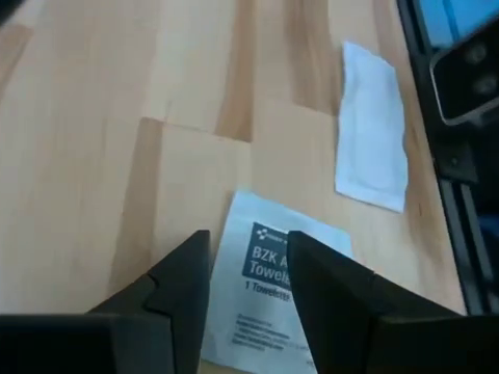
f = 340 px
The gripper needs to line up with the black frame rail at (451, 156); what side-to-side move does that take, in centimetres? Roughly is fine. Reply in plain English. Measured sideways from the fingers, the position of the black frame rail at (451, 156) is 9 cm right.
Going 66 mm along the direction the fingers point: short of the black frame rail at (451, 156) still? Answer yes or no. no
